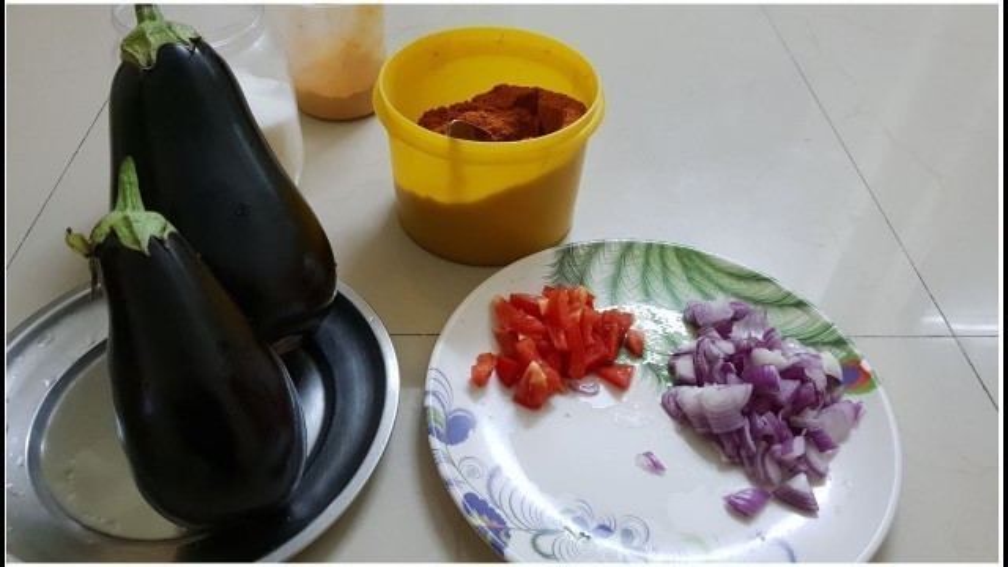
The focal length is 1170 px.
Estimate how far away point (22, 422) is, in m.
0.63
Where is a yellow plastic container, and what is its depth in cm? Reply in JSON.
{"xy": [484, 172], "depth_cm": 69.4}
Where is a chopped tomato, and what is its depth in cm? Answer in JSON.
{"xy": [556, 342], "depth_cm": 67.7}
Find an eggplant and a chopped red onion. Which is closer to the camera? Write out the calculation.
Eggplant: pixel (189, 377), depth ≈ 53.6 cm
Chopped red onion: pixel (759, 399), depth ≈ 65.5 cm
Comparison: 53.6 < 65.5
Closer: eggplant
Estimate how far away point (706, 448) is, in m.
0.65
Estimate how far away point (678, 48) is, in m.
0.99
